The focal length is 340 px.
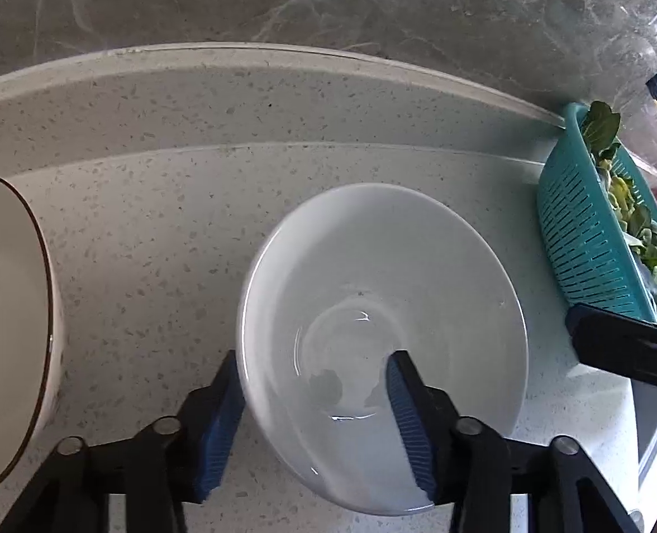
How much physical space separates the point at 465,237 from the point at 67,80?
210 mm

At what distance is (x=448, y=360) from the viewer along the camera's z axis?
150mm

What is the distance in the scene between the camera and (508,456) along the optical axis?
63 millimetres

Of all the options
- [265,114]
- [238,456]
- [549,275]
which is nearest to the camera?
[238,456]

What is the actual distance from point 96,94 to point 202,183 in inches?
3.42

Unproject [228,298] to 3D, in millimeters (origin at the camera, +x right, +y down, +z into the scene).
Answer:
(-53, 16, 177)

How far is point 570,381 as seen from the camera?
0.25m

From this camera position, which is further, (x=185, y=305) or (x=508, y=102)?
(x=508, y=102)

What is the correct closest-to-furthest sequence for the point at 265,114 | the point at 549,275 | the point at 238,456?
the point at 238,456 → the point at 265,114 → the point at 549,275

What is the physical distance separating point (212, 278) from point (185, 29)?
13.6cm

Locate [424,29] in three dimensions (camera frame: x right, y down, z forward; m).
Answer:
(0.061, -0.153, 0.180)

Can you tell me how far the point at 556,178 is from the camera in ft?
0.85

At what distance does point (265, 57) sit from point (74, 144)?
122 millimetres

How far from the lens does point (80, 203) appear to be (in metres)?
0.16

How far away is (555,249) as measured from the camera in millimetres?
267

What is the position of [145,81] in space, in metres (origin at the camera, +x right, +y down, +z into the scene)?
(-0.094, -0.097, 0.144)

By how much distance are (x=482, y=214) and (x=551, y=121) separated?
0.15 meters

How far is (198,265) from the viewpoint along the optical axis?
7.00 inches

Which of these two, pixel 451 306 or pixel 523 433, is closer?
pixel 451 306

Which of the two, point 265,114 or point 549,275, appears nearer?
point 265,114

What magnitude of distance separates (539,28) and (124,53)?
0.912 feet

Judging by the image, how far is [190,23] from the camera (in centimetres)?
13.5

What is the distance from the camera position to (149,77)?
0.14 metres
